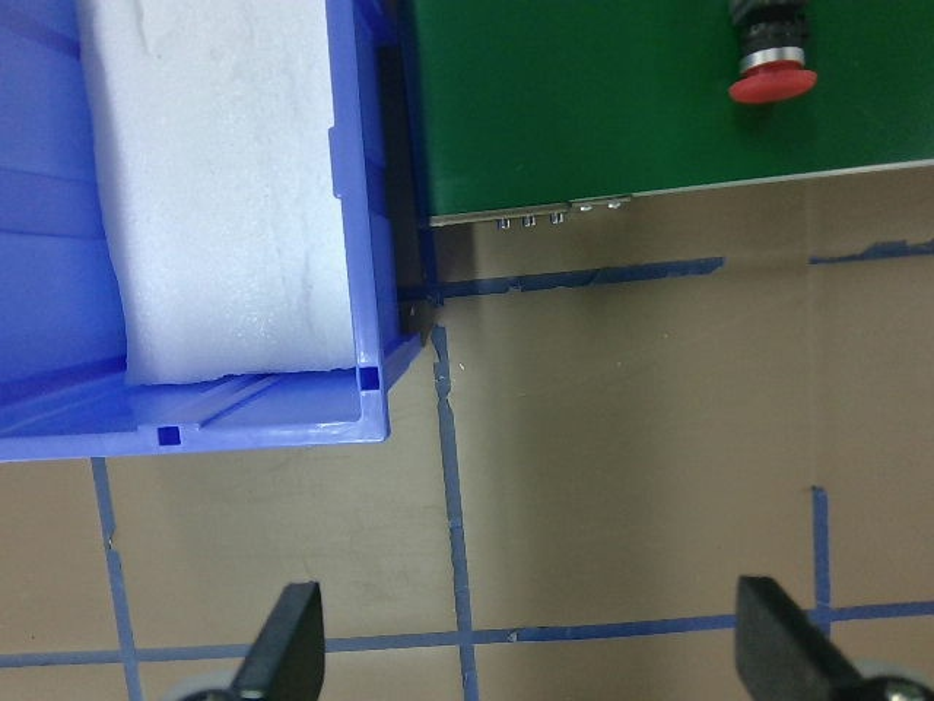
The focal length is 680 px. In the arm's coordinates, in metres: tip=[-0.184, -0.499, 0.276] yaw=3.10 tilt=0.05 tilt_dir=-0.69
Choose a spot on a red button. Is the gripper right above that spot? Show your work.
Red button: pixel (774, 85)
Where the gripper would land: (509, 403)
Offset right in the picture: about 0.131 m
Offset up in the picture: about 0.170 m
Picture right, in the arm's axes = (cos(yaw), sin(yaw)) = (cos(3.10), sin(3.10)) = (-0.999, 0.042)
Picture up, in the arm's axes = (-sin(yaw), cos(yaw)) = (-0.042, -0.999)
Move = offset right * picture right + offset up * picture up = 0.131 * (-0.999, 0.042) + 0.170 * (-0.042, -0.999) = (-0.138, -0.164) m
New position = tip + move = (-0.184, -0.499) + (-0.138, -0.164) = (-0.322, -0.663) m
Distance to move = sqrt((-0.138)^2 + (-0.164)^2) = 0.214 m
Lined up (within 0.02 m)? 0.214 >= 0.02, so no
